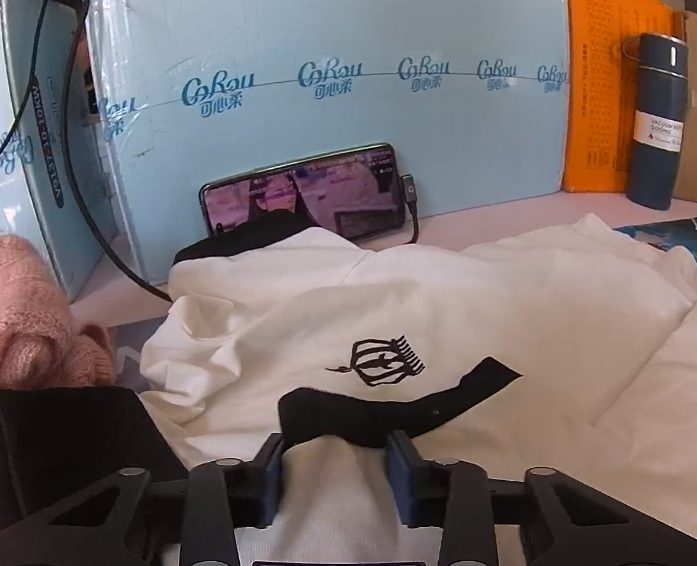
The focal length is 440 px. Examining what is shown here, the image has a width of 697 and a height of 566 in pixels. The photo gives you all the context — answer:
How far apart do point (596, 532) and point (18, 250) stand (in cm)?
25.7

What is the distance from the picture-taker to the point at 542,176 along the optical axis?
1.520 feet

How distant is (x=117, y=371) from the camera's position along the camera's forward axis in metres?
0.228

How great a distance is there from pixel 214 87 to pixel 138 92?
0.176 ft

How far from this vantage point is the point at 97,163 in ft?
1.339

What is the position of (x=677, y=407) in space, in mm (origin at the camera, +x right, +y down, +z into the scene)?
(158, 53, 162)

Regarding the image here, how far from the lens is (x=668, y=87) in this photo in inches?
14.94

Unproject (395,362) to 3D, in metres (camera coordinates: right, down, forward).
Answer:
(0.023, 0.038, 0.211)

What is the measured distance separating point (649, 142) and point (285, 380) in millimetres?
503

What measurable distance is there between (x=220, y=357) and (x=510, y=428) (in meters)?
0.127

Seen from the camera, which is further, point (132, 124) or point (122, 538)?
point (132, 124)

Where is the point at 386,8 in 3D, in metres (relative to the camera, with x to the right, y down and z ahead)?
(0.031, -0.226, 0.311)

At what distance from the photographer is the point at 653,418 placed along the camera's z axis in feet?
0.522

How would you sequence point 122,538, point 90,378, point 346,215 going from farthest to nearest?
point 346,215 → point 90,378 → point 122,538

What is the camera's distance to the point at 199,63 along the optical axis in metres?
0.272

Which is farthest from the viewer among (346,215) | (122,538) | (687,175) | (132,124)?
(687,175)

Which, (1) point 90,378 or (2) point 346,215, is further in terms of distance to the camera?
(2) point 346,215

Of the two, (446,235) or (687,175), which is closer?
(446,235)

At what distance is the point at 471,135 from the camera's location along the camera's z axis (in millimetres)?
395

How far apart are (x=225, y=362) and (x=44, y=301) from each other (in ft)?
0.288

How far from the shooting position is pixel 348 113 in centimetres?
33.5

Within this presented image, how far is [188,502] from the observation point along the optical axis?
0.247 feet
